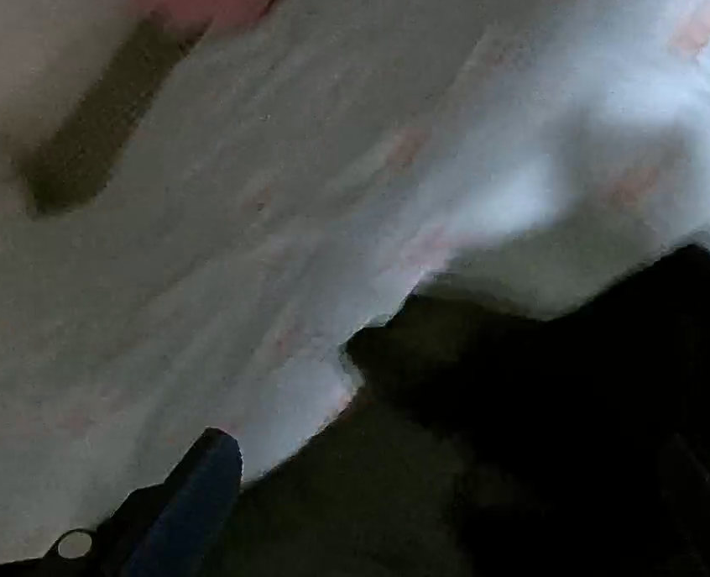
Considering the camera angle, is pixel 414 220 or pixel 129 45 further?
pixel 129 45

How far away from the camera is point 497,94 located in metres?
0.344

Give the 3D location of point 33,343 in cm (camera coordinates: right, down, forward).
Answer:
(-33.4, 5.2, 45.2)

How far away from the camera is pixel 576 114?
1.001ft

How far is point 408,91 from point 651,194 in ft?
0.698

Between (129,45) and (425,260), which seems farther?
(129,45)

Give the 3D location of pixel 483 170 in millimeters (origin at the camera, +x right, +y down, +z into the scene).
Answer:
(85, -80, 335)

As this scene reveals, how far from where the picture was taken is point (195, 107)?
0.564 metres

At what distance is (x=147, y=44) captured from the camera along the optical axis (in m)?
0.730

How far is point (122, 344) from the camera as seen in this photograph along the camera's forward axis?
42.1 cm

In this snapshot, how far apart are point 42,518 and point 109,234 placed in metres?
0.297

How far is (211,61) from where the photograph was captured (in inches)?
22.83

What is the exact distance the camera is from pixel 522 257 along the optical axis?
0.301 meters

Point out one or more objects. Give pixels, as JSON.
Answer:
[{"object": "dark green garment", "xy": [544, 494]}]

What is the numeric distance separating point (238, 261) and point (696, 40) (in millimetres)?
399

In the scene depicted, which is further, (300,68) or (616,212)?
(300,68)

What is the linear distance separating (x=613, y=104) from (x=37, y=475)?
0.583m

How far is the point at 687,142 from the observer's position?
0.858ft
